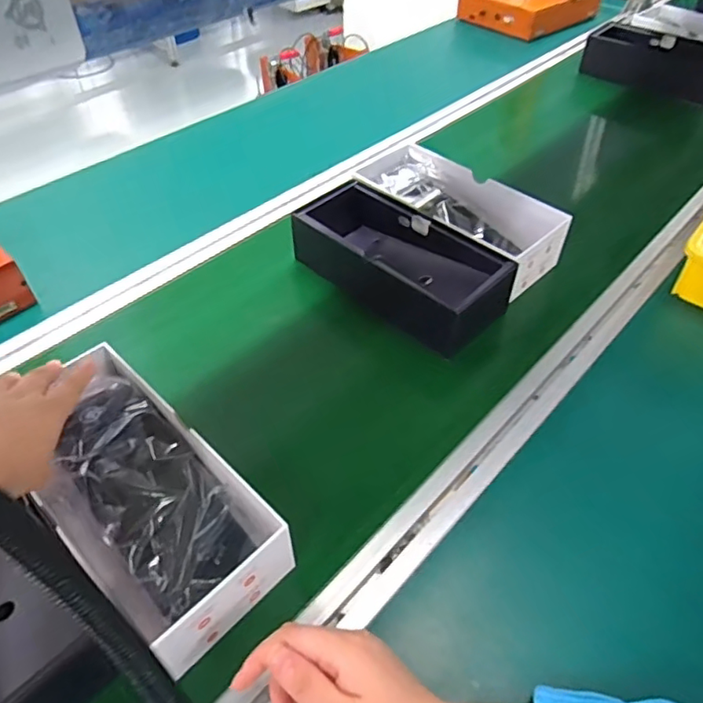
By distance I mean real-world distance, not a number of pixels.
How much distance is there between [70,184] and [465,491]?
1.075 metres

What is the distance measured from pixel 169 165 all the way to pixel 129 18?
1053 millimetres

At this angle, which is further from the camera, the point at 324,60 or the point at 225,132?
the point at 324,60

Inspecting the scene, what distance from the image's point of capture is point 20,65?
21.8cm

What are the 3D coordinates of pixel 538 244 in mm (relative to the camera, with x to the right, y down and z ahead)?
(217, -125, 642)

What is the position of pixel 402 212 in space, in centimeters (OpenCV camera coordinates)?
(6.2, -17.1, 67.3)

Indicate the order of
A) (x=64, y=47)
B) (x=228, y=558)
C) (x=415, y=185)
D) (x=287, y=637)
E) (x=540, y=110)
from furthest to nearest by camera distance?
(x=540, y=110) → (x=415, y=185) → (x=228, y=558) → (x=287, y=637) → (x=64, y=47)

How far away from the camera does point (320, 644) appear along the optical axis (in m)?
0.347

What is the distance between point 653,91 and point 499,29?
0.382 meters

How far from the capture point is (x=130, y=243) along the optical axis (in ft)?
4.119

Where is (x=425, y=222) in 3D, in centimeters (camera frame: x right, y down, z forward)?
(8.8, -15.6, 66.2)

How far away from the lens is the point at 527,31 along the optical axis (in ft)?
3.914

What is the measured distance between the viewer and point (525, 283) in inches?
26.38

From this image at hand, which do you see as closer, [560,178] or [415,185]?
[415,185]

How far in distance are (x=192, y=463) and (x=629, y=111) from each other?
1.115m

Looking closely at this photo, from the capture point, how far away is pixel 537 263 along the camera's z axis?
0.647 meters

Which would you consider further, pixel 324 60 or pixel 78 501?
pixel 324 60

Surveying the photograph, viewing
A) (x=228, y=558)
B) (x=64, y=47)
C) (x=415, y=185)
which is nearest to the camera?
(x=64, y=47)

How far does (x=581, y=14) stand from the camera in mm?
1271

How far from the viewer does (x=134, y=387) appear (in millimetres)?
505

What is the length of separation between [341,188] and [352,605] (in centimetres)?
49.1

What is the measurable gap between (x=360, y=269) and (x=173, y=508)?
1.046 feet

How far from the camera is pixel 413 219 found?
66.9 cm
